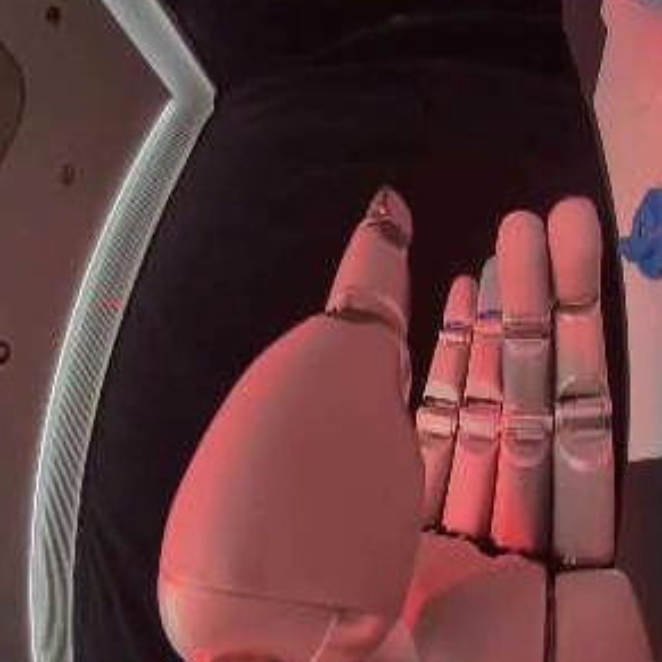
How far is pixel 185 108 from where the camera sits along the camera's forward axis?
4.800 feet

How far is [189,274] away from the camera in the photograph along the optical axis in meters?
1.140

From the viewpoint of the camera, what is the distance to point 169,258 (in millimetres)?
1272

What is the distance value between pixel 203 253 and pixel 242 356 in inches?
17.67

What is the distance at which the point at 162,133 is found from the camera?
1417mm

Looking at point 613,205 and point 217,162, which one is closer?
point 613,205

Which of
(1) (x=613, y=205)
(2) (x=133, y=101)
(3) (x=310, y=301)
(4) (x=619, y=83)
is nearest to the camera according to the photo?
(4) (x=619, y=83)

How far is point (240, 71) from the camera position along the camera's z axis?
141.4 centimetres

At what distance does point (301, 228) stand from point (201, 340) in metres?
0.448

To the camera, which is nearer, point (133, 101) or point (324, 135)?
point (324, 135)

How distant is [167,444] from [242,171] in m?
0.857

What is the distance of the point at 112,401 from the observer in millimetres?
1241

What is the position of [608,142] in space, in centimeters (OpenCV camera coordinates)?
(32.0, -19.0, 24.2)

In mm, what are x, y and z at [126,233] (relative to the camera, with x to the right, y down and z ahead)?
(-1053, -401, 1380)

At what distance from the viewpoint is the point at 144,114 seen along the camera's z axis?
1344 mm

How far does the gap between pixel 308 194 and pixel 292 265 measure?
0.195 metres

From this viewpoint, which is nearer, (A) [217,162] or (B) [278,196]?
(B) [278,196]

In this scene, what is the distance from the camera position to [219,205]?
116.6cm

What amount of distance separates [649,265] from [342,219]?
0.727 metres

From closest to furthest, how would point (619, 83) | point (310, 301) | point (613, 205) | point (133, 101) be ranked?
point (619, 83) → point (613, 205) → point (310, 301) → point (133, 101)

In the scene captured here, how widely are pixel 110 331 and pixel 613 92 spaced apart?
183.8cm

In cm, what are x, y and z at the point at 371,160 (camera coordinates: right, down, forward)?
(10.8, -39.4, 82.9)

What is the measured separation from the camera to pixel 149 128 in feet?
4.523
